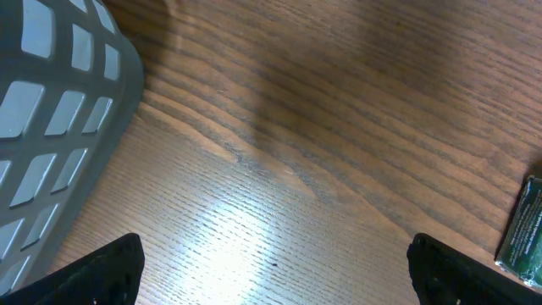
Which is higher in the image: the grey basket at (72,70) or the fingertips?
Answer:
the grey basket at (72,70)
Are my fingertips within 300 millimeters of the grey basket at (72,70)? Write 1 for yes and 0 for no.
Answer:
1
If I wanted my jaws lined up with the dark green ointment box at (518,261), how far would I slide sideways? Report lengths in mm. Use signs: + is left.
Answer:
-155
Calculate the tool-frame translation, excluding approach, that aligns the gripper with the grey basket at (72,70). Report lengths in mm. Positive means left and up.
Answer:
[88, 52]
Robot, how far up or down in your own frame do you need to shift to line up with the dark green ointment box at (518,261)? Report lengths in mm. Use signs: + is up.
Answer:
-65
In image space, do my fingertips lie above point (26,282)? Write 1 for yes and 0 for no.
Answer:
1
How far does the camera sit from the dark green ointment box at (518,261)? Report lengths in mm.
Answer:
172
